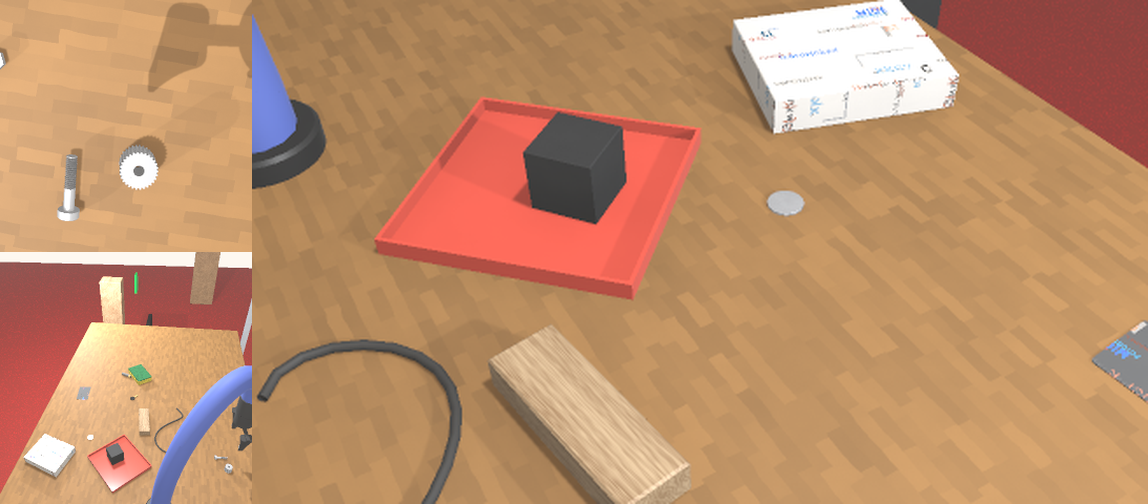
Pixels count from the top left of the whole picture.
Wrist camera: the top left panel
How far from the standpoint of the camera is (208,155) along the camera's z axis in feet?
0.937

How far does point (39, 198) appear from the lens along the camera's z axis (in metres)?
0.288

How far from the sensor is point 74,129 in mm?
280

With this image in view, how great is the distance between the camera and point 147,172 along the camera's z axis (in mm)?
264

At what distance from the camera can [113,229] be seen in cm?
29.3

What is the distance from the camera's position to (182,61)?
0.274 m

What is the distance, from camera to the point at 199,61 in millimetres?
274

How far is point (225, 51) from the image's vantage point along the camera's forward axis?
274 millimetres
